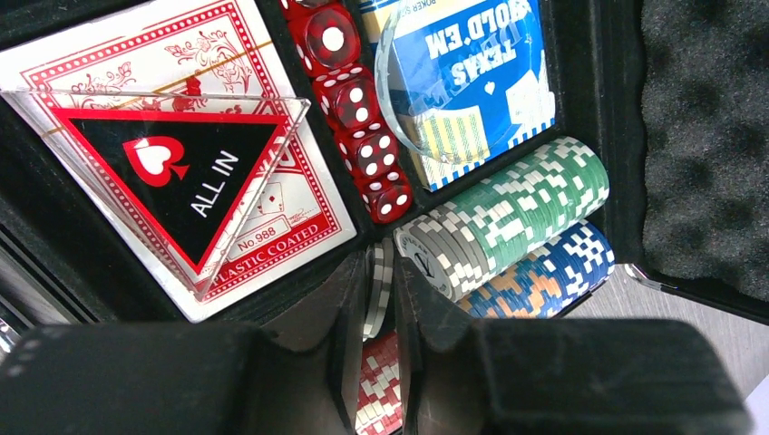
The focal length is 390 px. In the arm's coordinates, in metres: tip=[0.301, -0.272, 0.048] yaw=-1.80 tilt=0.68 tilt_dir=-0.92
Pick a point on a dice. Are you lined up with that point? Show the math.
Dice: at (324, 33)
Spot straight below the gripper: (376, 266)
Gap right in the picture ~ -0.016 m
Gap up in the picture ~ 0.081 m
Picture right, in the arm's axes = (cos(yaw), sin(yaw)) = (cos(-1.80), sin(-1.80)) = (-0.227, -0.974)
Picture up, in the arm's axes = (-sin(yaw), cos(yaw)) = (0.974, -0.227)
Move = gap right * picture right + gap up * picture up = -0.016 * (-0.227, -0.974) + 0.081 * (0.974, -0.227) = (0.083, -0.003) m
Target = tip + move = (0.301, -0.272) + (0.083, -0.003) = (0.384, -0.275) m
Distance to move = sqrt(0.083**2 + (-0.003)**2) = 0.083 m
Lined up (within 0.02 m)? 0.083 >= 0.02, so no
